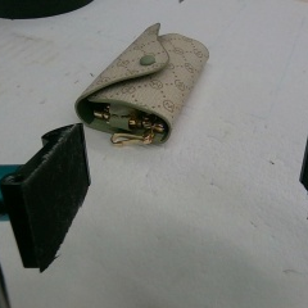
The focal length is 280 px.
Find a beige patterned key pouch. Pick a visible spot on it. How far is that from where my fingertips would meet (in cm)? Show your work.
Where the fingertips would meet: at (194, 169), depth ≈ 11.2 cm
Beige patterned key pouch: at (145, 80), depth ≈ 17.8 cm
Forward = object depth − fingertip depth = 17.8 − 11.2 = 6.6 cm
Right of the fingertips ≈ -2.6 cm
Down from the fingertips ≈ -5.3 cm
Straight-line distance = √(forward² + right² + down²) = √(6.6² + (-2.6)² + (-5.3)²) = 8.9 cm
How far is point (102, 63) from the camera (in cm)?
24.1
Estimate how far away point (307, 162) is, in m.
0.10
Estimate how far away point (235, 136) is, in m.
0.18
